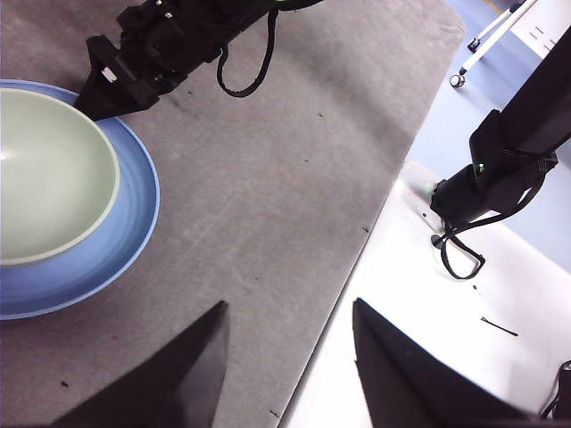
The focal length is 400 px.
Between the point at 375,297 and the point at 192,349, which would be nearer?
the point at 192,349

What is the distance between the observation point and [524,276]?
0.55 metres

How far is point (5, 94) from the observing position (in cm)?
29.2

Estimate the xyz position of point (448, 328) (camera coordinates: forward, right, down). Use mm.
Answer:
(454, 174, 127)

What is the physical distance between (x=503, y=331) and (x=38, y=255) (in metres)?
0.49

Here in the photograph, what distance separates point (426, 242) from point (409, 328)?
0.12m

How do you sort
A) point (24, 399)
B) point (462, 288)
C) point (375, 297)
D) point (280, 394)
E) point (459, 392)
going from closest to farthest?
point (459, 392) → point (24, 399) → point (280, 394) → point (375, 297) → point (462, 288)

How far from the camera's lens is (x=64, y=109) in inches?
12.15

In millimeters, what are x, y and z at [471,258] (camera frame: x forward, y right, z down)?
(523, 230, 56)

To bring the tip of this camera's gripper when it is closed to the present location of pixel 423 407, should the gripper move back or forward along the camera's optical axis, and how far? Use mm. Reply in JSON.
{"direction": "back", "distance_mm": 52}

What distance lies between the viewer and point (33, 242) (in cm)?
29.1

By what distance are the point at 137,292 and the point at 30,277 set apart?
0.08 meters

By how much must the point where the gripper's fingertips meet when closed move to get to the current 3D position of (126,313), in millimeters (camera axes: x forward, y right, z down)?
(197, -131, 48)

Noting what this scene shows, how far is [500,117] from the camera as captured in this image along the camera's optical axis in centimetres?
41.6

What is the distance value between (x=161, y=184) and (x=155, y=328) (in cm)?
13.3

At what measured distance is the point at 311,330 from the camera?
1.254ft

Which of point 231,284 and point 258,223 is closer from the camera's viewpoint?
point 231,284

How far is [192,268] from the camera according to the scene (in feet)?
1.18

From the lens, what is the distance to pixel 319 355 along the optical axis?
0.38 metres

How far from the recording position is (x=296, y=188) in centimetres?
45.0

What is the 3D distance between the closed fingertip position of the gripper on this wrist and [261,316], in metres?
0.25

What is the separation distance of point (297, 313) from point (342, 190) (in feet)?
0.54

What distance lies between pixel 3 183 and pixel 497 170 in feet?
1.45

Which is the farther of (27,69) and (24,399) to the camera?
(27,69)

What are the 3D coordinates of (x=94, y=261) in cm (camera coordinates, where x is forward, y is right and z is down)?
(31.1, -15.1, 3.6)

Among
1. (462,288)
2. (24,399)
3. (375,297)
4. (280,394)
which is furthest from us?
(462,288)

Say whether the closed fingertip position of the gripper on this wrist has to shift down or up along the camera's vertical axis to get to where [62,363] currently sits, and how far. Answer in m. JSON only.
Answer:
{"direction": "down", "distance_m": 0.076}
